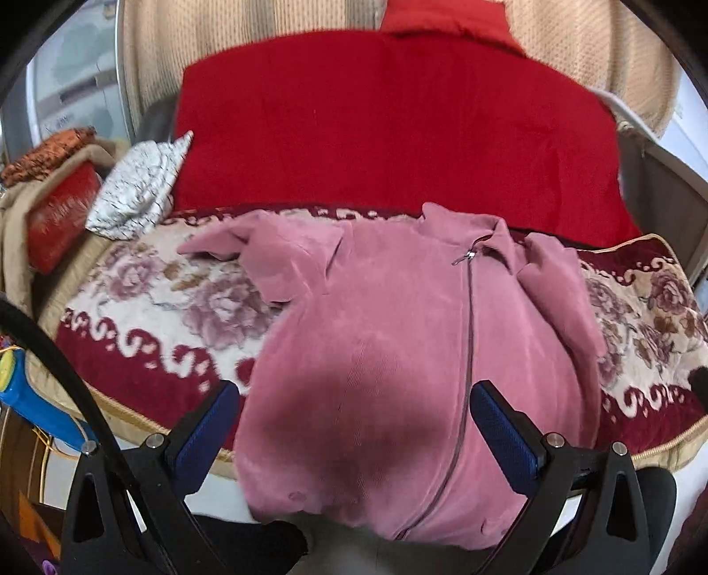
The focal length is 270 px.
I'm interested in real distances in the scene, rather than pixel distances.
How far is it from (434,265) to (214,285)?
0.322m

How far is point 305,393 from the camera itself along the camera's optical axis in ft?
0.815

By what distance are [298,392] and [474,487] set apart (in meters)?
0.192

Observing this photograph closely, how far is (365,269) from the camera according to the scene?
36.8cm

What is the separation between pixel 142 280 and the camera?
38.6cm

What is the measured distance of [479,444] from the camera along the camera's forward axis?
213mm

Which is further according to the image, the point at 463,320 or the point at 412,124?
the point at 412,124

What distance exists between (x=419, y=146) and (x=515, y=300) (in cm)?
41.3

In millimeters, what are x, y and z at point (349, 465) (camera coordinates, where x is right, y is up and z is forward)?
(-3, -145, 214)

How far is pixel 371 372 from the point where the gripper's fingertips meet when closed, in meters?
0.139

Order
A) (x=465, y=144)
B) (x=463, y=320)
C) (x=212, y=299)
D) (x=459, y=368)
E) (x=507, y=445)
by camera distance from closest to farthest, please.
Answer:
(x=507, y=445), (x=459, y=368), (x=463, y=320), (x=212, y=299), (x=465, y=144)

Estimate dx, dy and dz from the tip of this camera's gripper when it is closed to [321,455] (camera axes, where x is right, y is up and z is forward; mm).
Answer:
(-28, -103, 89)

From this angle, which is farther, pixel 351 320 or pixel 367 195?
pixel 367 195

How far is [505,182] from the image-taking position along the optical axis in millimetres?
502

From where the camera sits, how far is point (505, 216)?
0.518 m

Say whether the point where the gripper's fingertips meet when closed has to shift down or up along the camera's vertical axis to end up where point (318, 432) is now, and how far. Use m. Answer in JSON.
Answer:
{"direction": "down", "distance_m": 0.084}

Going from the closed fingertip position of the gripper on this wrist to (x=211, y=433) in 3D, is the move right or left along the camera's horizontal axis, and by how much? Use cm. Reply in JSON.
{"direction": "left", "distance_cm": 5.1}

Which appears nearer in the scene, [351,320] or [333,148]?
[351,320]

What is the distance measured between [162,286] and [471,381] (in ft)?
1.538

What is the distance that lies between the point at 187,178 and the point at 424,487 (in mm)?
823

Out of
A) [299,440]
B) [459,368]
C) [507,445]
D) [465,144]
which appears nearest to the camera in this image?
[507,445]

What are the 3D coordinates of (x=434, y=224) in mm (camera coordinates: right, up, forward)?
(134, 132, 419)

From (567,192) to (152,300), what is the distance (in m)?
0.901

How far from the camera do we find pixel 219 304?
1.109ft

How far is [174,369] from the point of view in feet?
0.911

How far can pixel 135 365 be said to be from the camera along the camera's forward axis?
27.7 cm

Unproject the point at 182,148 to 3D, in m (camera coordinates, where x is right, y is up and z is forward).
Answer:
(-0.490, 0.446, 0.567)
